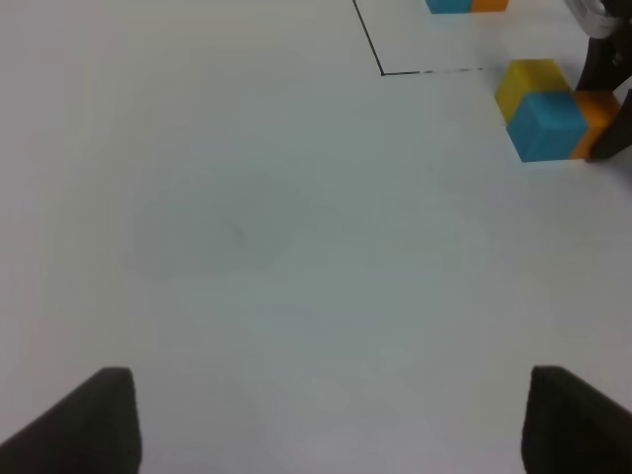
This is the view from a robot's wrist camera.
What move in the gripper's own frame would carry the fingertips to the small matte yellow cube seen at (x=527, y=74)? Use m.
0.166 meters right, 0.008 meters up, 0.400 meters forward
